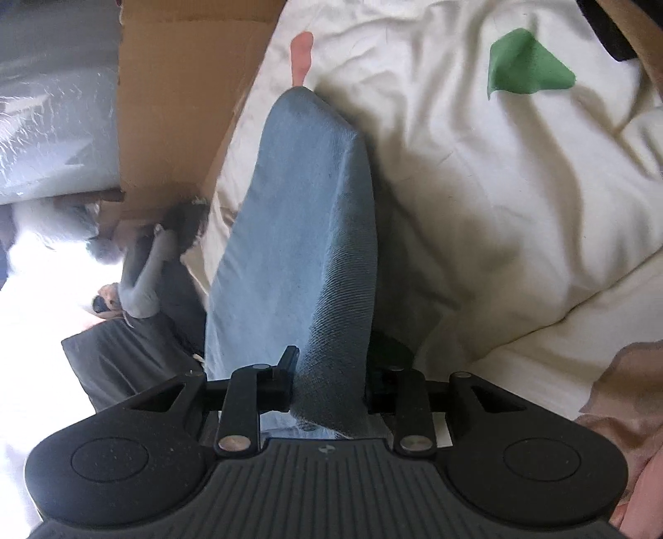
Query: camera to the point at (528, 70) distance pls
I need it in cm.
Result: Roughly 9.2 cm from the viewpoint.
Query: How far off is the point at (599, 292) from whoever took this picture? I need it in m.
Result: The point at (599, 292) sits about 0.093 m away.
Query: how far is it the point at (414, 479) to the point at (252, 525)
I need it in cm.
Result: Roughly 2.9 cm in a straight line.
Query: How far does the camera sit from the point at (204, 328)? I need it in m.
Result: Somewhere near 0.656 m.
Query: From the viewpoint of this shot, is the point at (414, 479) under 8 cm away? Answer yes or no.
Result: yes
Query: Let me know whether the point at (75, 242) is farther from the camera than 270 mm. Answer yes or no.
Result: yes
